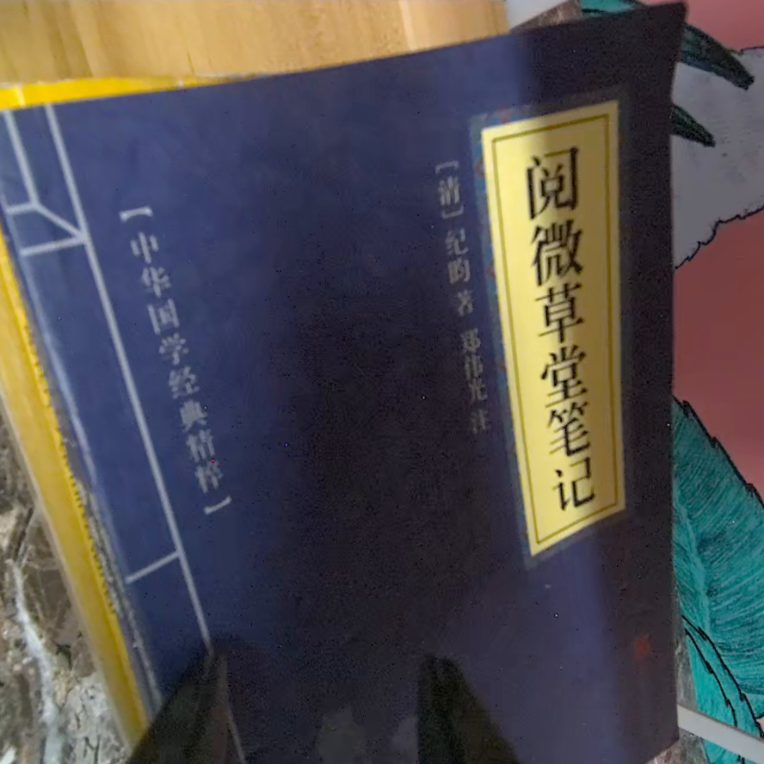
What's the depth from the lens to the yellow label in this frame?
about 11.7 centimeters
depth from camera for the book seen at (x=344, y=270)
about 10.6 centimeters
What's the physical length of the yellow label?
about 8.9 centimeters
